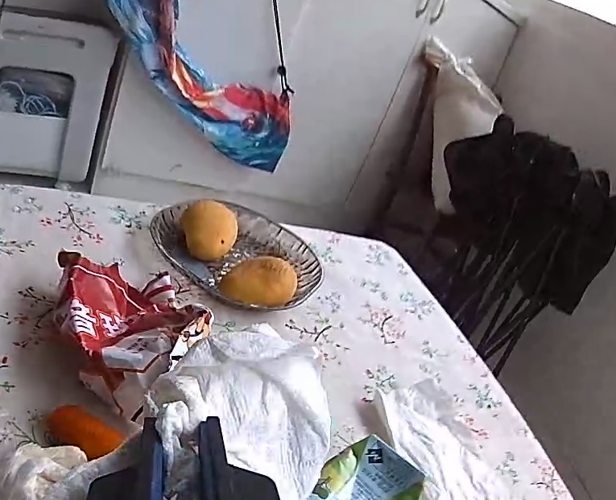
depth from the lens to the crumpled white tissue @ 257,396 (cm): 14
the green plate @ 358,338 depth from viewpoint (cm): not visible
